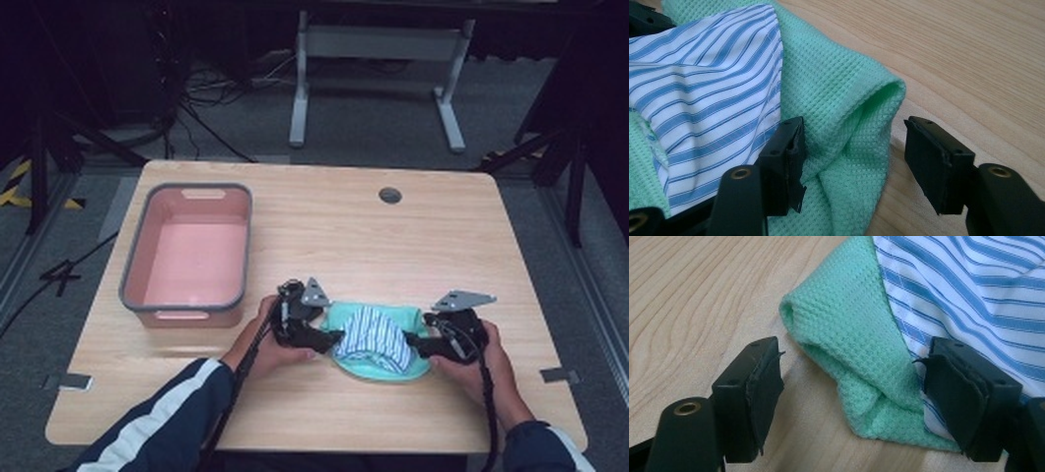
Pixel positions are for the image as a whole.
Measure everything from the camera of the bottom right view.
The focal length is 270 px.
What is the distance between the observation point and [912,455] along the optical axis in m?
0.097

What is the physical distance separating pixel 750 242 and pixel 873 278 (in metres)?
0.077

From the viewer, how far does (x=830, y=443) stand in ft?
0.320

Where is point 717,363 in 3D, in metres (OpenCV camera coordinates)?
(-0.050, 0.004, 0.110)

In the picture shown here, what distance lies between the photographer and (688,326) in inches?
4.63

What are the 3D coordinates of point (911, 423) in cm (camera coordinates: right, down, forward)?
(2.7, 2.5, 9.6)

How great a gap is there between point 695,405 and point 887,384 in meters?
0.056

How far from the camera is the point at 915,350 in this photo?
9.5cm

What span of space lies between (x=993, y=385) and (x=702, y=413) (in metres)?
0.072

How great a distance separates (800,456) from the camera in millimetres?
95

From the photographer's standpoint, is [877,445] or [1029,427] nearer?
[1029,427]

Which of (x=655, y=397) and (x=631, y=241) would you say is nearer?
(x=655, y=397)

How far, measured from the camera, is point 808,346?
9.2 centimetres

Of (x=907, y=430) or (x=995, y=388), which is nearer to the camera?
(x=995, y=388)

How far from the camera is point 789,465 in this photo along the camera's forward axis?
9.4 centimetres

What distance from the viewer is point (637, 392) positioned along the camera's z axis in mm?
103

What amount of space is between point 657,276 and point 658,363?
0.159 feet
